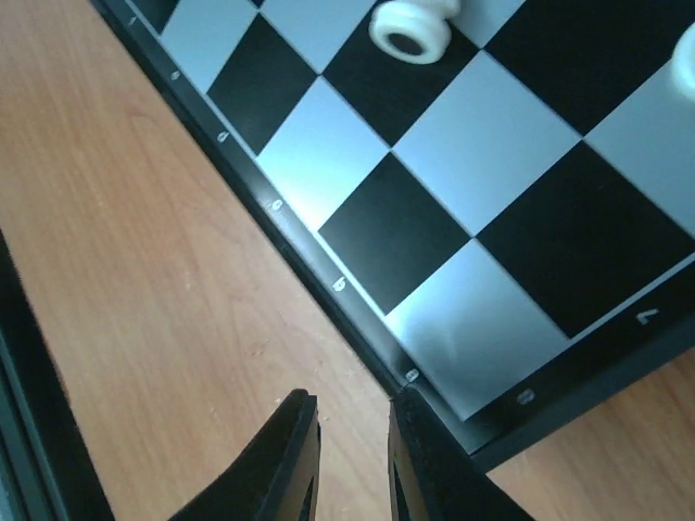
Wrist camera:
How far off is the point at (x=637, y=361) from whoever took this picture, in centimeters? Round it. I'd say 9 centimeters.
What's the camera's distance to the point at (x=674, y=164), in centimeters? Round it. I'd estimate 8 centimeters.
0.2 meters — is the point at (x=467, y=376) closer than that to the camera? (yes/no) yes
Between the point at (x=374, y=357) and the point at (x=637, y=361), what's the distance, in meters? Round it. It comes to 0.06 meters.
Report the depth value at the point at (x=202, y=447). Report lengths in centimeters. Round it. 17 centimeters, roughly.
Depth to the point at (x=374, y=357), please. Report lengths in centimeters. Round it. The point at (x=374, y=357) sits about 12 centimeters away.
